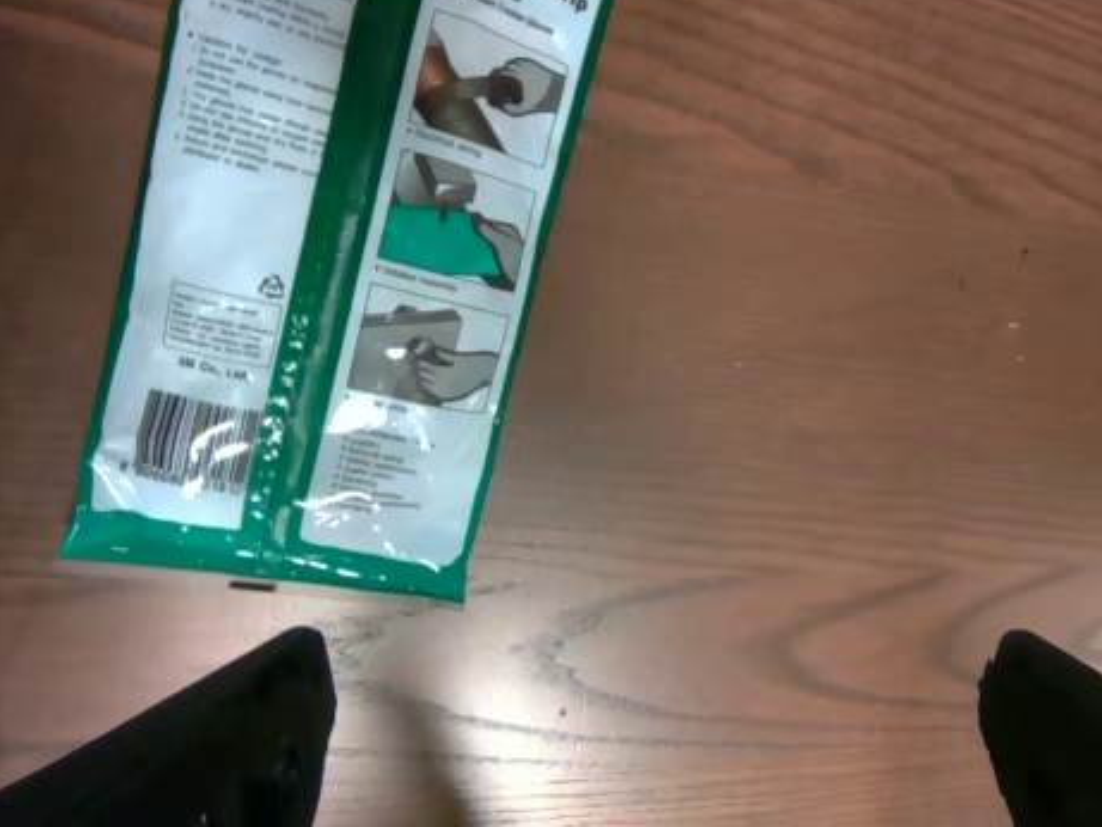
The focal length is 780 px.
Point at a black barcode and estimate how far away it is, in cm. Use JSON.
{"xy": [197, 436], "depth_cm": 26.5}
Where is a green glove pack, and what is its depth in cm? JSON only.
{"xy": [371, 87], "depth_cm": 25.9}
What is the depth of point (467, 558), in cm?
30.9
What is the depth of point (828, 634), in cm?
38.2
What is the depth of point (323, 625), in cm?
30.8
